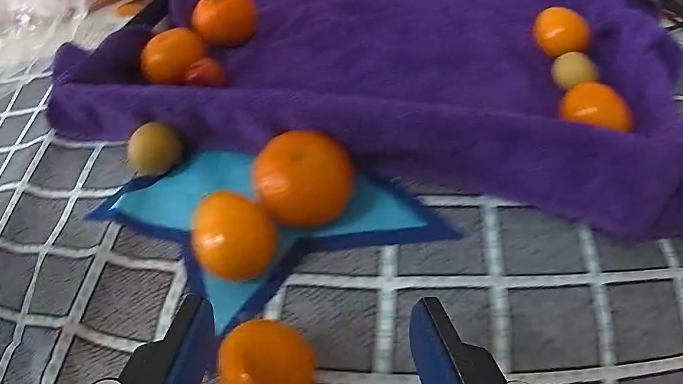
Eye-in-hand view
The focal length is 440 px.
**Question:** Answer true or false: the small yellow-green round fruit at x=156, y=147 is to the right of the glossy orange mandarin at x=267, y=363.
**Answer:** False.

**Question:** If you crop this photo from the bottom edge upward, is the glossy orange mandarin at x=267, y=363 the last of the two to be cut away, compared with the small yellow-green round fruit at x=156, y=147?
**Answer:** No.

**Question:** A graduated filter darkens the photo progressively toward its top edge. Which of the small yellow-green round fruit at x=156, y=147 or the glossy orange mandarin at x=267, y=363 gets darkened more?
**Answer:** The small yellow-green round fruit.

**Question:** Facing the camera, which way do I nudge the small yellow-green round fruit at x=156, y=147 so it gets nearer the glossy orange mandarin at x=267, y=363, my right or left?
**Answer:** Left.

